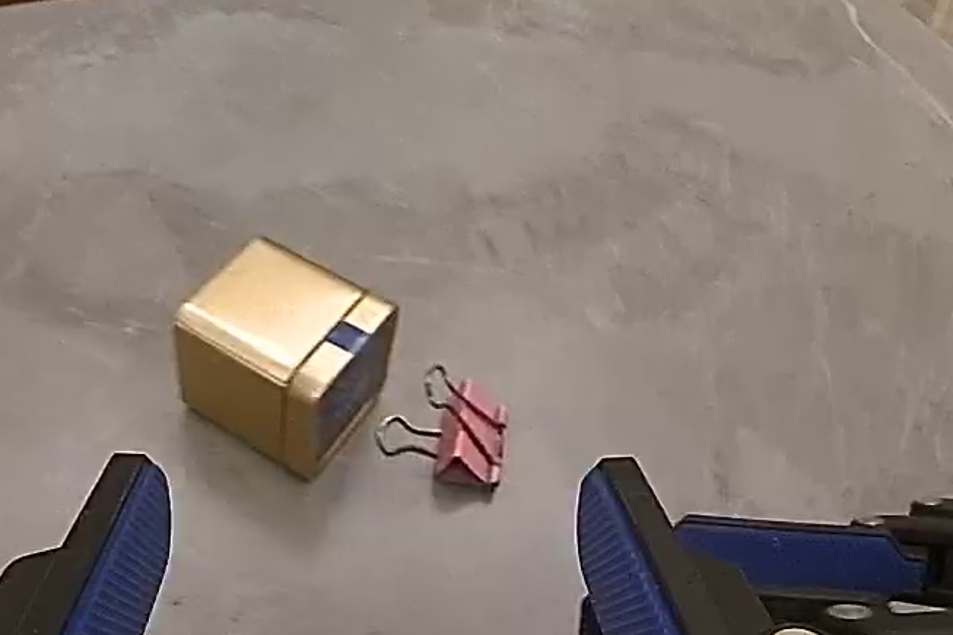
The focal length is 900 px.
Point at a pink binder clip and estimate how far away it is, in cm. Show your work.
Position in the image: (473, 426)
Edge pixels: (433, 465), (472, 384)
Size in pixels = sqrt((472 - 433)^2 + (465 - 384)^2) = 90 px
Real size ≈ 2.9 cm
Depth = focal length * real size / size in pixels = 900 * 2.9 / 90 = 29.0 cm
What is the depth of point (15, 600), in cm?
8.4
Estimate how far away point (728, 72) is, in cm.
49.8
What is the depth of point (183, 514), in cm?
25.9
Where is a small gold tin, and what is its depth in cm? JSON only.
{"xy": [279, 348], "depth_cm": 25.1}
